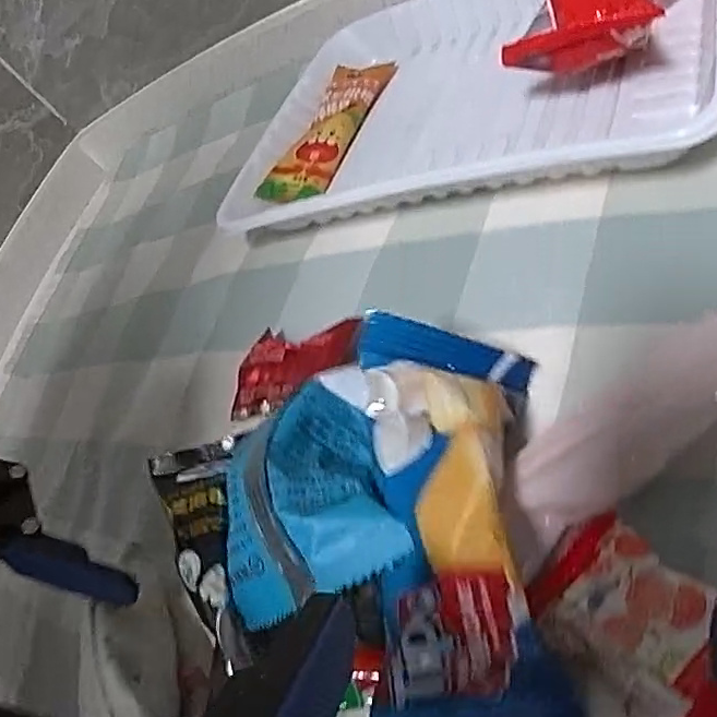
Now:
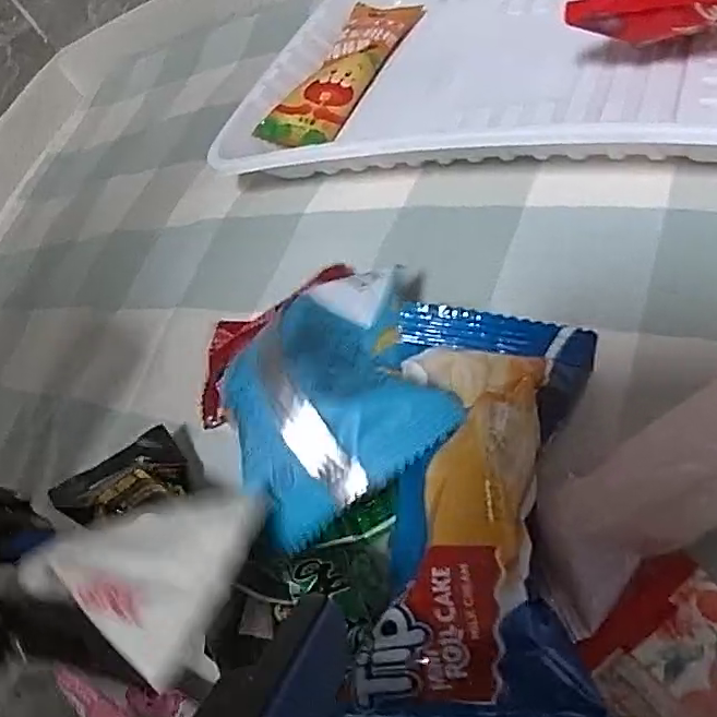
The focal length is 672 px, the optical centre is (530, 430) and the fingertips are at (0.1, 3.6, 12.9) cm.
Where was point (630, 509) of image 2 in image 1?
[560, 483]
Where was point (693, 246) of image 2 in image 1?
[623, 246]
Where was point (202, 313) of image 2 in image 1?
[223, 355]
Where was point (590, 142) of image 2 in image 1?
[533, 167]
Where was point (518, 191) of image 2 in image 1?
[477, 219]
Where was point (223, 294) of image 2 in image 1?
[240, 337]
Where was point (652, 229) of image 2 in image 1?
[588, 237]
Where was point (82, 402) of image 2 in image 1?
[126, 443]
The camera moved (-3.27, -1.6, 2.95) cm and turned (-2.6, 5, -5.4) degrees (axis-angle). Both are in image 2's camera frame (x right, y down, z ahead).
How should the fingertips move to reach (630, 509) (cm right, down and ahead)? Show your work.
Match in image 1: (560, 483)
Lens distortion: small
Corrected for the turn = (560, 483) rotated by (2.6, -5, 5.4) degrees = (498, 452)
Disparity in x = 498 − 630 = -132 px
Pixels from centre = 498 − 530 = -32 px
Depth = (focal length × move right − pixels from centre × move ahead) / disparity = (672 × (-3.27) − (-32) × 2.95) / (-132) = (-2197.44 − (-94.4)) / (-132) = -2103.04 / (-132) = 15.9 cm
Right of the camera = (x − centre x) × depth / focal length = (630 − 530) × 15.9 / 672 = 2.4 cm
Down from the camera = (y − centre y) × depth / focal length = (509 − 430) × 15.9 / 672 = 1.9 cm
From the fingertips = (right, down, depth) − fingertips = (2.4, 1.9, 15.9) − (0.1, 3.6, 12.9) = (2.3, -1.7, 3.0) cm
If I closed now, would that point be between the fingertips? no
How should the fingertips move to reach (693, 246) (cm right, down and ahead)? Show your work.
Match in image 1: (623, 246)
Lens distortion: small
Corrected for the turn = (623, 246) rotated by (2.6, -5, 5.4) degrees = (583, 222)
Disparity in x = 583 − 693 = -110 px
Pixels from centre = 583 − 530 = 53 px
Depth = (focal length × move right − pixels from centre × move ahead) / disparity = (672 × (-3.27) − 53 × 2.95) / (-110) = (-2197.44 − 156.35) / (-110) = -2353.79 / (-110) = 21.4 cm
Right of the camera ≈ 5.5 cm
Down from the camera ≈ -6.2 cm
From the fingertips = (right, down, depth) − fingertips = (5.5, -6.2, 21.4) − (0.1, 3.6, 12.9) = (5.4, -9.8, 8.5) cm
If I closed now, would that point be between the fingertips? no
